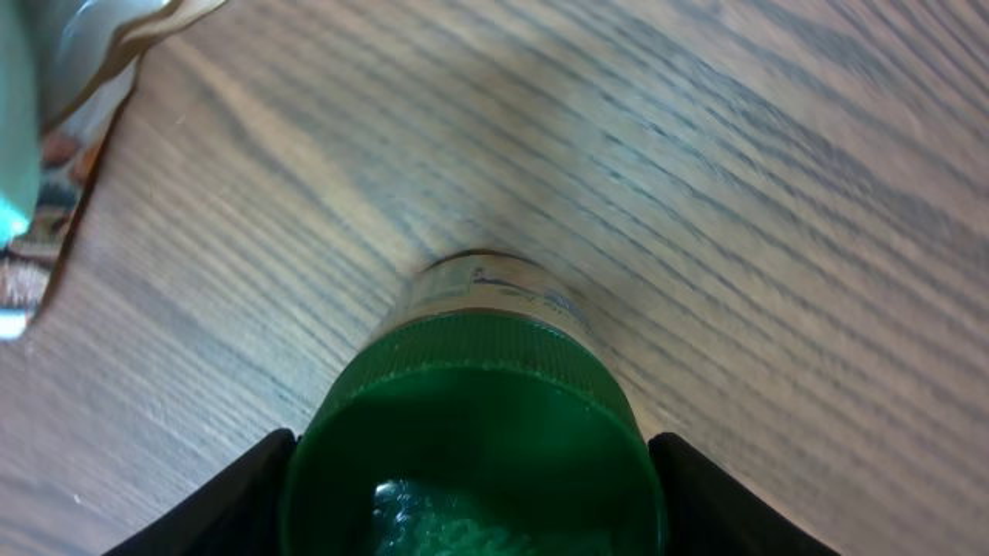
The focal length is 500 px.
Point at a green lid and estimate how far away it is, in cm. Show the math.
Location: (475, 406)
Endpoints: (306, 433), (637, 433)
Size in the image = 637 - 306 = 331 px
Physical size ≈ 5.0 cm
Distance = focal length · physical size / size in the image = 500 · 5.0 / 331 = 7.6 cm
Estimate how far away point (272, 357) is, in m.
0.167
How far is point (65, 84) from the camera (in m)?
0.128
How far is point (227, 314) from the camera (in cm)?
16.5
